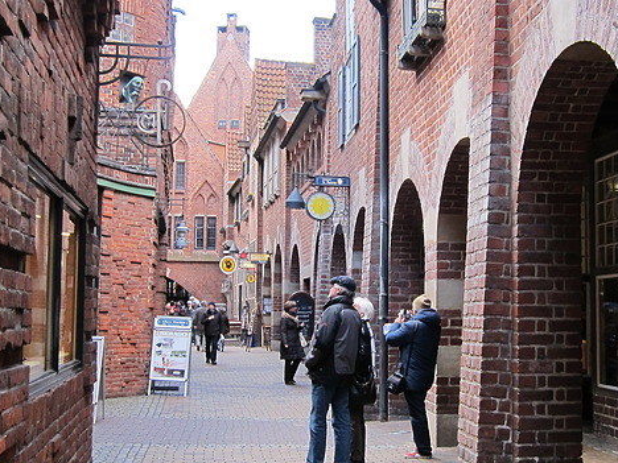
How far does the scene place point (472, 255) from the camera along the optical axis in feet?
28.3

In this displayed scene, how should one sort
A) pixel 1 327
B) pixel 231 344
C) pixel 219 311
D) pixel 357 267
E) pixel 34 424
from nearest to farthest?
pixel 1 327 < pixel 34 424 < pixel 357 267 < pixel 219 311 < pixel 231 344

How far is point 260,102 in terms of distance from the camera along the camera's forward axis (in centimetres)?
4618

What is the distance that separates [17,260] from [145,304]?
1246 cm

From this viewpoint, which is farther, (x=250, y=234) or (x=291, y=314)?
(x=250, y=234)

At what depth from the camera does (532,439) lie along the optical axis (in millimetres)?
7936

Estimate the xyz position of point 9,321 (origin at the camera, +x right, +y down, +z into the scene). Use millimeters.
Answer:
(-1314, 397, 4350)

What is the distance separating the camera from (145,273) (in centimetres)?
1683

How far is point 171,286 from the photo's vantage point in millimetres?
62050

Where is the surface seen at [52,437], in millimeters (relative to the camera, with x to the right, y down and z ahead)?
(-1514, 1219, 5805)

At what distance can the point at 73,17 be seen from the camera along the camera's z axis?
254 inches

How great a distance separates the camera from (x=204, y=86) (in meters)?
77.1

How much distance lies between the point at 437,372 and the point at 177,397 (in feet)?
23.4

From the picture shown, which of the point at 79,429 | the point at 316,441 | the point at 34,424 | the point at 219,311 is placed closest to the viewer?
the point at 34,424

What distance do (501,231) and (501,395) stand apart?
54.7 inches

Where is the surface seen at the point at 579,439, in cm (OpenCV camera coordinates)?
(226, 175, 797)

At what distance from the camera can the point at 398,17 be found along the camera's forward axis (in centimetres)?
1440

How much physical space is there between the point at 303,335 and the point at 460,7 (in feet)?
58.0

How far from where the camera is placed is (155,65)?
79.2 ft

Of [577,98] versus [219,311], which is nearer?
[577,98]

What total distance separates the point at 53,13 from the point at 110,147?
44.9 feet

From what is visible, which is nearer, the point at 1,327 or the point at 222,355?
the point at 1,327

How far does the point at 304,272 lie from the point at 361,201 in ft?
33.9
